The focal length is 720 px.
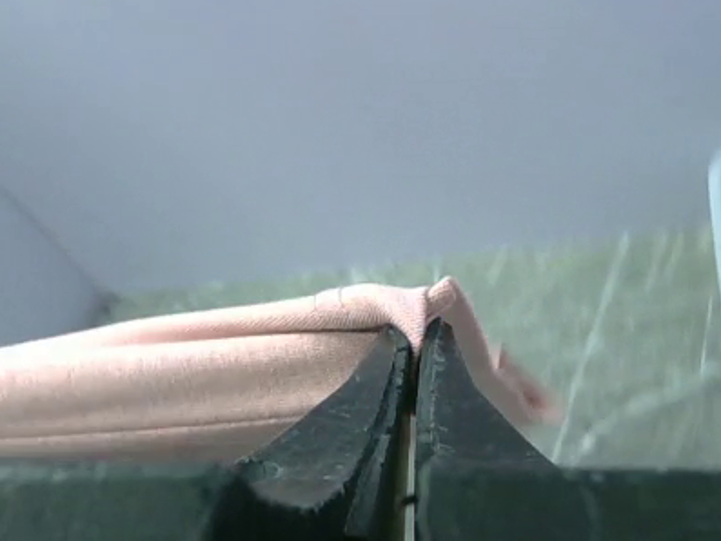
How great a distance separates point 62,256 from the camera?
1153mm

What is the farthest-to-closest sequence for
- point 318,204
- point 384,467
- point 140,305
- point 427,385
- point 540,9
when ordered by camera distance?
point 140,305 → point 318,204 → point 540,9 → point 427,385 → point 384,467

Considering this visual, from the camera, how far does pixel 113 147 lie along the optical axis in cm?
93.4

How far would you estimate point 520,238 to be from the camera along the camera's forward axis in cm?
85.6

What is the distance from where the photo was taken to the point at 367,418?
94 mm

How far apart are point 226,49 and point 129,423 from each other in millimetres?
669

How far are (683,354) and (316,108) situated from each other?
0.468 metres

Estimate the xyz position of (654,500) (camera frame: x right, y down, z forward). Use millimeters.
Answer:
(13, 11, 32)

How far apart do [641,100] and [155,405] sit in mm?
655

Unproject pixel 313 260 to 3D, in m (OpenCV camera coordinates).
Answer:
(-0.063, -0.014, 1.012)

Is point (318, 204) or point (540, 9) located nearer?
point (540, 9)

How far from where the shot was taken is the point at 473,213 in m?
0.869

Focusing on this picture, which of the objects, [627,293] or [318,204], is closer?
[627,293]

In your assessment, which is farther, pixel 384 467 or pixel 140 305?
pixel 140 305

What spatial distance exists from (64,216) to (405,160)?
53.9 cm

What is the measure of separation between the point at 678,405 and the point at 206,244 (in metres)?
0.672

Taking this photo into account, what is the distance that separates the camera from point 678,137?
71.4cm

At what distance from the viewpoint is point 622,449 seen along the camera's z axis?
2.079ft

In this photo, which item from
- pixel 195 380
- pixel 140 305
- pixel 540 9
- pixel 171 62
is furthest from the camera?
pixel 140 305

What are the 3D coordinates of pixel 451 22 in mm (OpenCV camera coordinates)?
(88, -240, 677)

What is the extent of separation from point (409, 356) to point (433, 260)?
77.6 cm

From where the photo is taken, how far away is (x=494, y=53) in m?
0.692

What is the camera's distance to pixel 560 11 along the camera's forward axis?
2.099 feet
